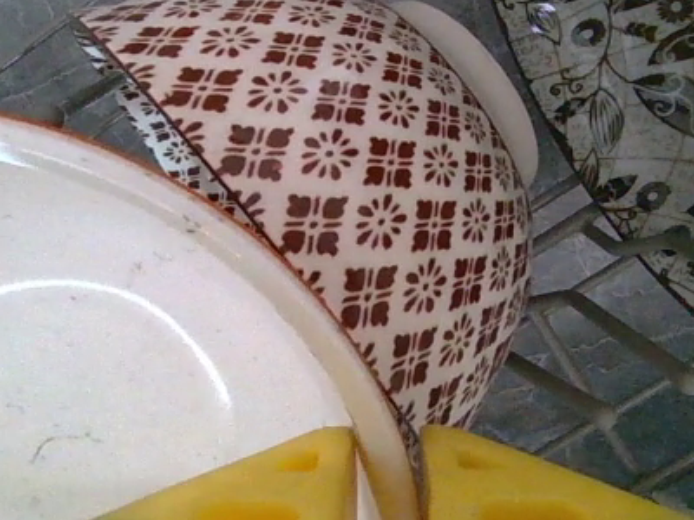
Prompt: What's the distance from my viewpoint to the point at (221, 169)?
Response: 9.5 centimeters

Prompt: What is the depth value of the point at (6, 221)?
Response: 10.5 centimeters

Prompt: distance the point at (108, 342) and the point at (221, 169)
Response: 4.4 centimeters

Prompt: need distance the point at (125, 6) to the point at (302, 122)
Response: 4.2 centimeters

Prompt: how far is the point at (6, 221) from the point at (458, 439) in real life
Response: 7.4 centimeters

